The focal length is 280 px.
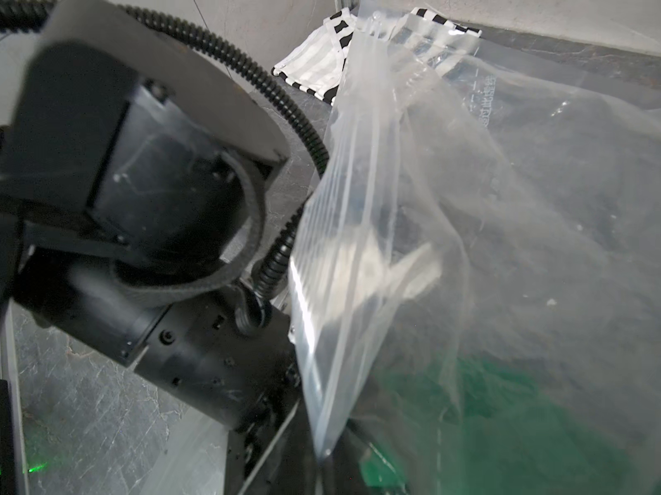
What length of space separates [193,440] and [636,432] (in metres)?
0.295

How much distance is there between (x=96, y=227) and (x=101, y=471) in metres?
0.269

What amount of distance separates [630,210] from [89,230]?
13.12 inches

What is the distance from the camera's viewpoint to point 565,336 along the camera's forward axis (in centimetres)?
19.3

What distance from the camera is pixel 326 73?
42.4 centimetres

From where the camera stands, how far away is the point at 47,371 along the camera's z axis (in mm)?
282

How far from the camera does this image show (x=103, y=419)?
24.5 centimetres

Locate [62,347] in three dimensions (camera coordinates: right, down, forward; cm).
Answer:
(-28.8, 10.1, 29.2)

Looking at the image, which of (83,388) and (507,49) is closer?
(83,388)

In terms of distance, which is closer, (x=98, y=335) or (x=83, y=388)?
(x=98, y=335)

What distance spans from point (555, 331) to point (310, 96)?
388mm

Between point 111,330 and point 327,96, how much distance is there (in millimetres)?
384

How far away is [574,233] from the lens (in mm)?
222

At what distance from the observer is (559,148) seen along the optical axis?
265mm

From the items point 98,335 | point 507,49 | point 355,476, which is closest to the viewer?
point 355,476

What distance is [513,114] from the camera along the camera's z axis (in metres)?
0.297

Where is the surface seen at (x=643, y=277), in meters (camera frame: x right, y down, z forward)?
(0.220, 0.020, 0.200)

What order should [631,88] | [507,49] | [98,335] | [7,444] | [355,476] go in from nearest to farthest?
[355,476], [98,335], [7,444], [631,88], [507,49]

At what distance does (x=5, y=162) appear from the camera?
0.192ft

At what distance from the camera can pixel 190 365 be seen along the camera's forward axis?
0.356 feet

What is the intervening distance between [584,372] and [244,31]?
1.962 ft

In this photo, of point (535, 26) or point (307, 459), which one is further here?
point (535, 26)

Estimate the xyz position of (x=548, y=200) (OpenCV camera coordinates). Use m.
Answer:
(0.186, -0.037, 0.240)
